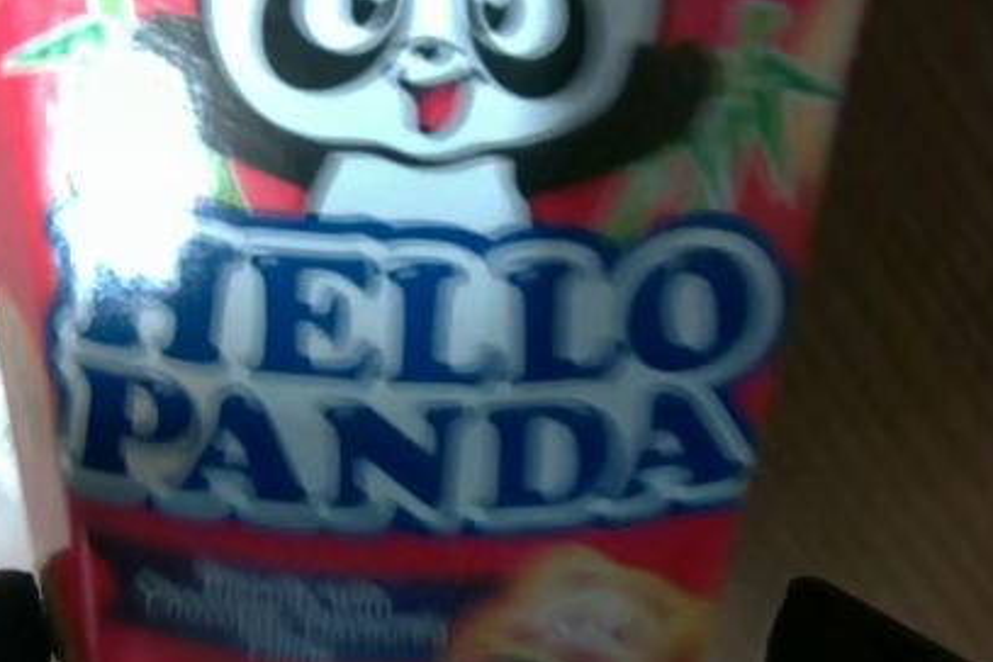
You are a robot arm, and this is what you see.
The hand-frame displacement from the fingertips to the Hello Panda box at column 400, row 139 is 1 millimetre right, 60 millimetres up and 15 millimetres back.
